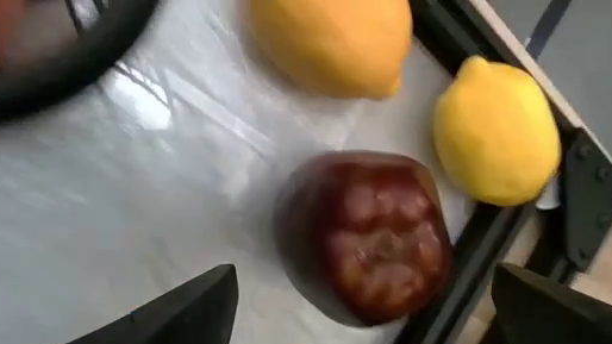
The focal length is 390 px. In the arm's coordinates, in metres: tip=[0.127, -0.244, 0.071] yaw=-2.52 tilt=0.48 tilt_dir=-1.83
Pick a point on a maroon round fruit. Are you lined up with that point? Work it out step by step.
Maroon round fruit: at (367, 250)
Where the gripper would land: (359, 278)
Offset right in the picture ≈ 0.003 m
Offset up in the picture ≈ 0.008 m
Picture right, in the arm's axes = (cos(yaw), sin(yaw)) = (cos(-2.52), sin(-2.52)) = (-0.813, -0.582)
Picture up, in the arm's axes = (-sin(yaw), cos(yaw)) = (0.582, -0.813)
Move = offset right · picture right + offset up · picture up = 0.003 · (-0.813, -0.582) + 0.008 · (0.582, -0.813) = (0.002, -0.008) m
Goal = tip + move = (0.127, -0.244) + (0.002, -0.008) = (0.129, -0.252) m
Length of the move = √(0.002² + (-0.008)²) = 0.008 m
Lined up (within 0.02 m)? 0.008 < 0.02, so yes
